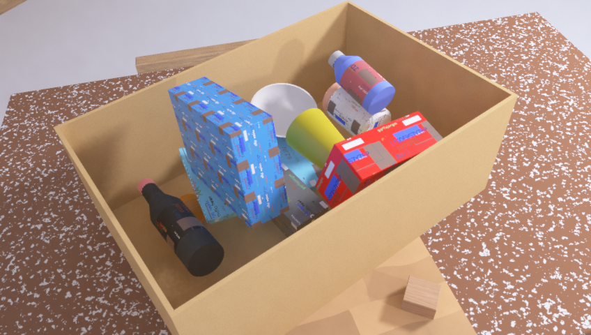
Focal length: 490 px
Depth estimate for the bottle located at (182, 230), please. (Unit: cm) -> about 75 cm
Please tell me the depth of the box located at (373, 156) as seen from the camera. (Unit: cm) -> about 68 cm
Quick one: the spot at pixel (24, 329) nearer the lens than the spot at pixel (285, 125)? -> yes
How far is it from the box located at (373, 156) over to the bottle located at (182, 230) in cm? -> about 31 cm
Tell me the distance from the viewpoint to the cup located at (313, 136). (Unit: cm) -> about 76 cm
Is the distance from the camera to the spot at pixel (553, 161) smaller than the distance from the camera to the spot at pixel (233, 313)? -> no
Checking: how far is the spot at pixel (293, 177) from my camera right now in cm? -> about 86 cm
